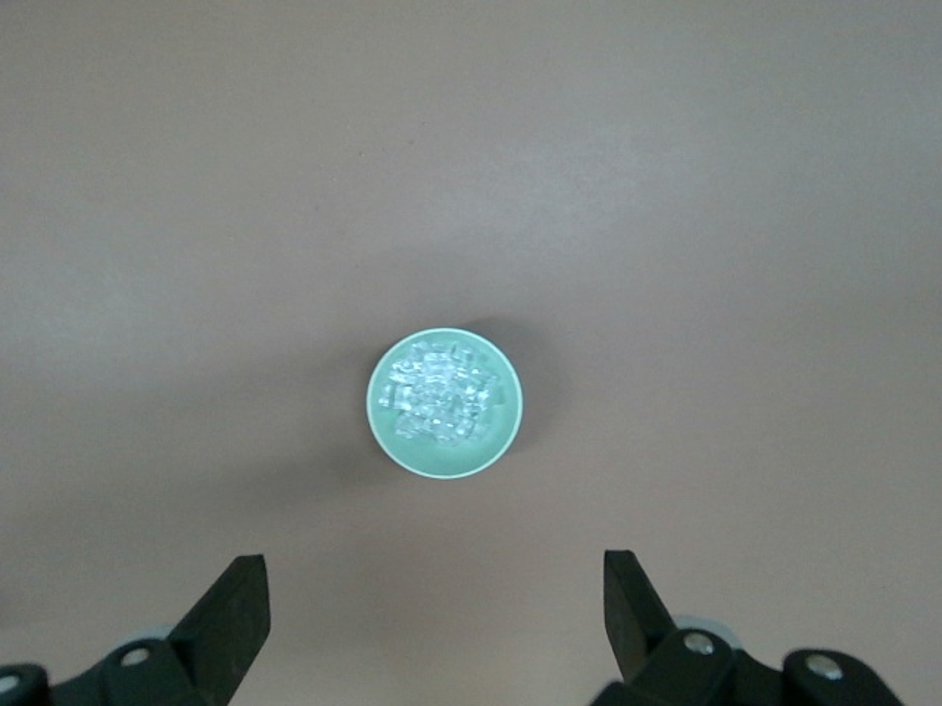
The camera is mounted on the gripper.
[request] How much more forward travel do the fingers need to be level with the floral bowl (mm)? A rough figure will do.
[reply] I'd need a view that shows the floral bowl, and this one doesn't.
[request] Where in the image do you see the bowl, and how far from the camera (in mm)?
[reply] (387, 431), 514 millimetres
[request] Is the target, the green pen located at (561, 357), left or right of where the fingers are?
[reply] I can't answer that: there isn't a green pen in the photo.
